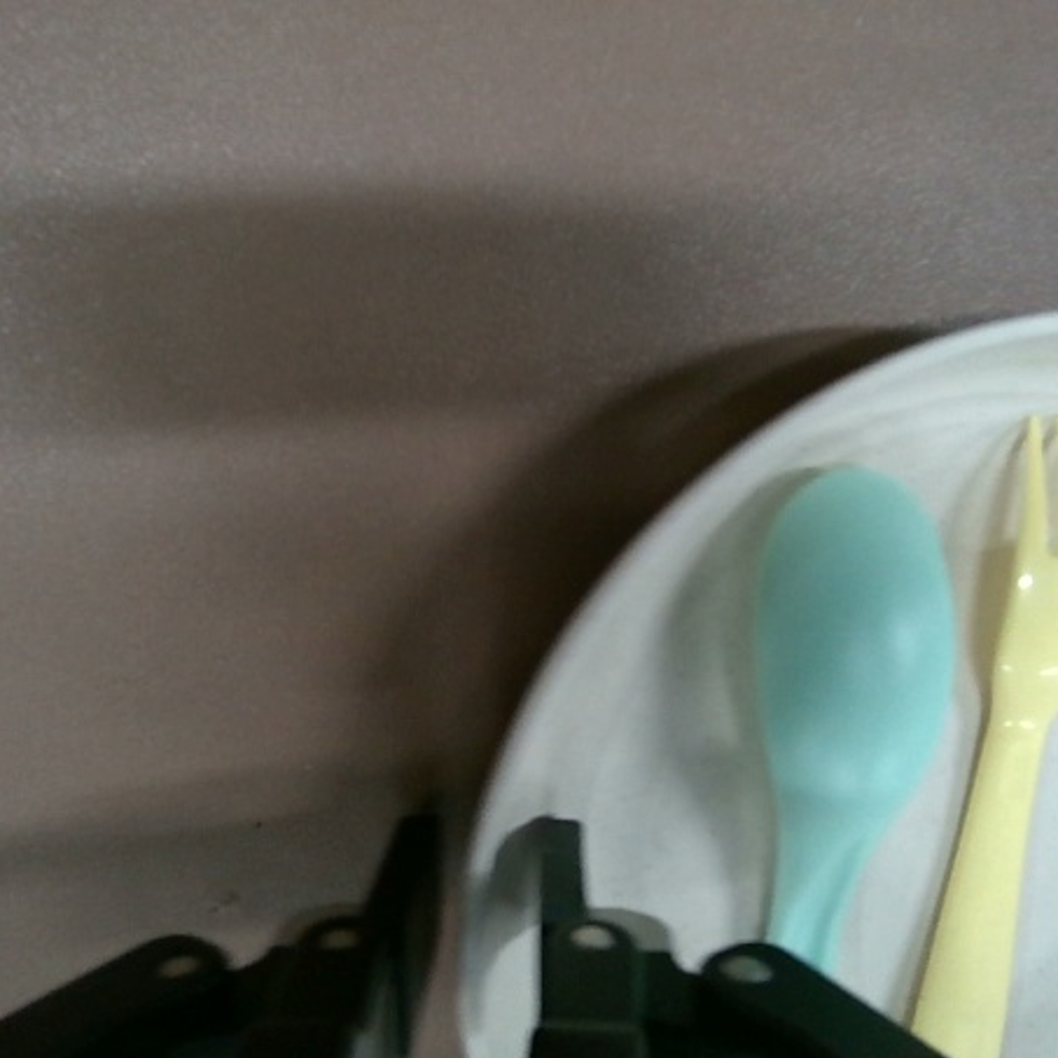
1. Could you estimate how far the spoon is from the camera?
approx. 0.135 metres
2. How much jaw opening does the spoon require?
approx. 0.028 metres
